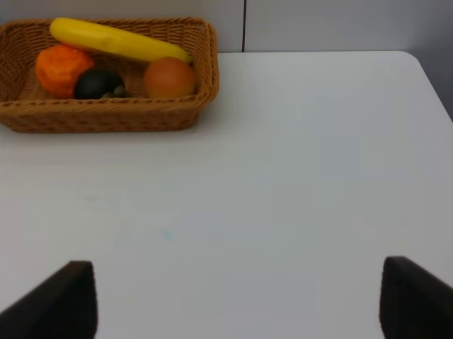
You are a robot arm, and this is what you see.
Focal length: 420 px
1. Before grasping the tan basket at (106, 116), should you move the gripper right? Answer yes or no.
no
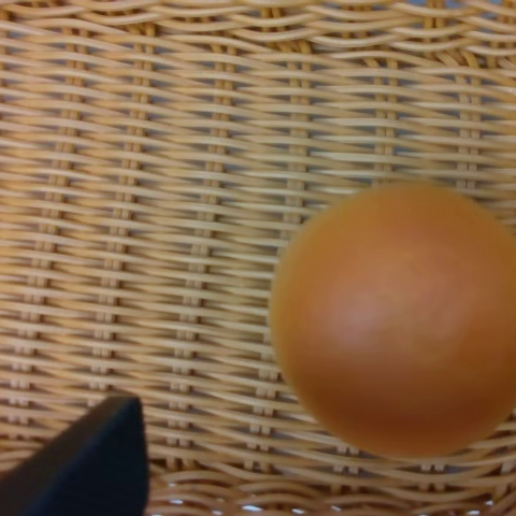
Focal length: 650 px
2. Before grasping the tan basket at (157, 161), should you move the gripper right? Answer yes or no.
no
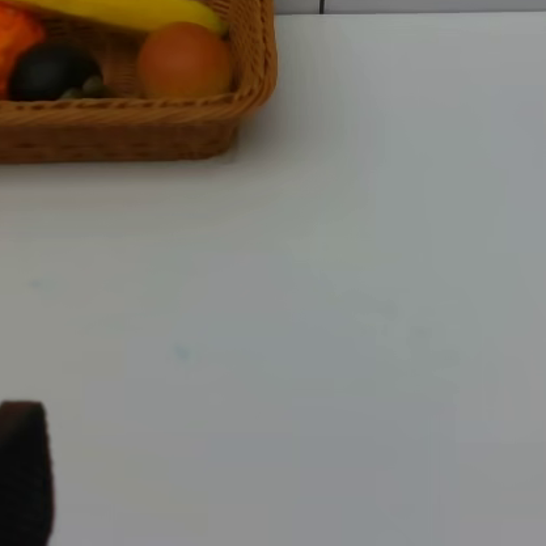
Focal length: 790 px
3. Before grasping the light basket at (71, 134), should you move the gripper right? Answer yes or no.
no
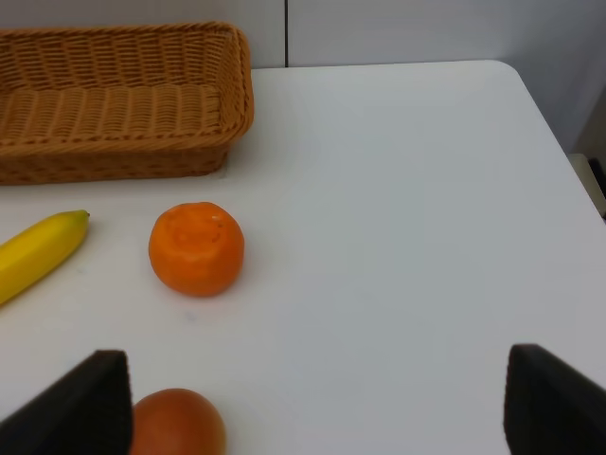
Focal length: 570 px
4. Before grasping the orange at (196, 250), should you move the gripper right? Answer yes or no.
no
